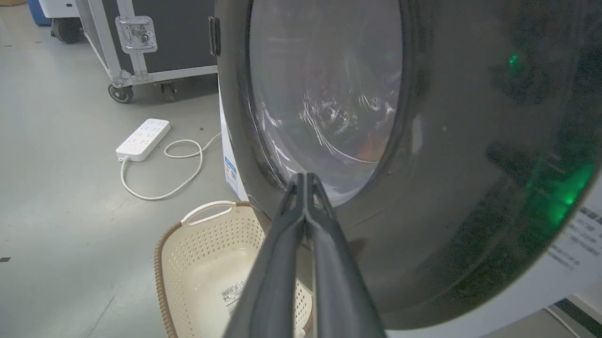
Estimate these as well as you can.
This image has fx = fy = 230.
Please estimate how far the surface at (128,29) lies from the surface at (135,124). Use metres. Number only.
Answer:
0.361
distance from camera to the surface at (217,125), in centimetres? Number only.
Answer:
103.1
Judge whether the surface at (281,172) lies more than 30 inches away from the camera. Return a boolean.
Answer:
False
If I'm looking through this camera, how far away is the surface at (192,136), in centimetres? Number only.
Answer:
94.1
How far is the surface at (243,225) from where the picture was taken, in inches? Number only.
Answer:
22.2
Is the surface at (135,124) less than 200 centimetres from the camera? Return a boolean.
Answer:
True
